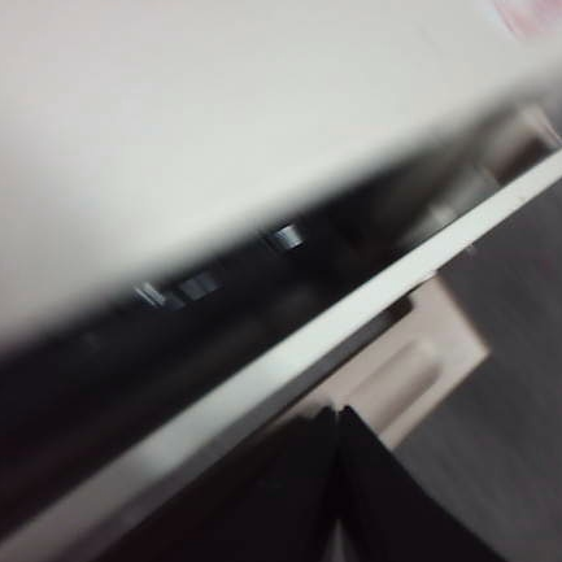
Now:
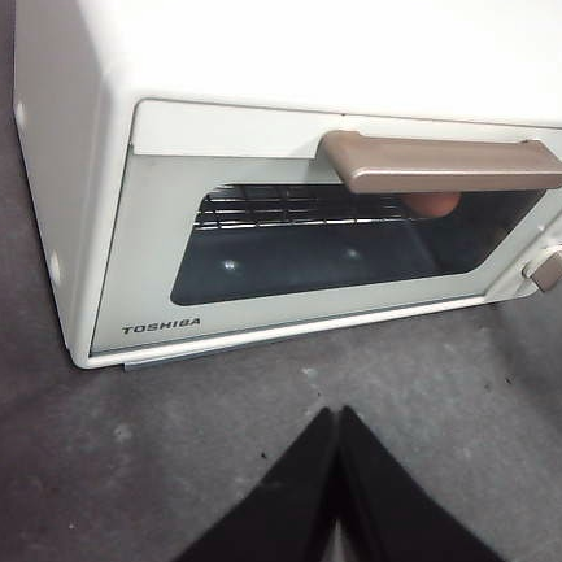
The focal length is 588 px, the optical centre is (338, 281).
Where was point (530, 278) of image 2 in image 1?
hidden
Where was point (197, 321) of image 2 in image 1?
out of view
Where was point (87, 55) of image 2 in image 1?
out of view
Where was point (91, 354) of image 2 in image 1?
out of view
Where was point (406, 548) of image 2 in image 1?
on the gripper
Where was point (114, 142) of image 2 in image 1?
out of view
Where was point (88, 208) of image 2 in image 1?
out of view
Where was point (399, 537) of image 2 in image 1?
on the gripper
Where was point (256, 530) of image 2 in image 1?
on the gripper
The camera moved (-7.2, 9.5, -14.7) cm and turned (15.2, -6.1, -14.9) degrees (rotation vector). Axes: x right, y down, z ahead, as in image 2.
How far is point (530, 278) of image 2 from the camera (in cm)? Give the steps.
In image 1: hidden, so can't triangulate
Estimated depth ~ 46.9 cm
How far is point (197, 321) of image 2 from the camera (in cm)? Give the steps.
In image 1: out of view, so can't triangulate
Estimated depth ~ 32.3 cm
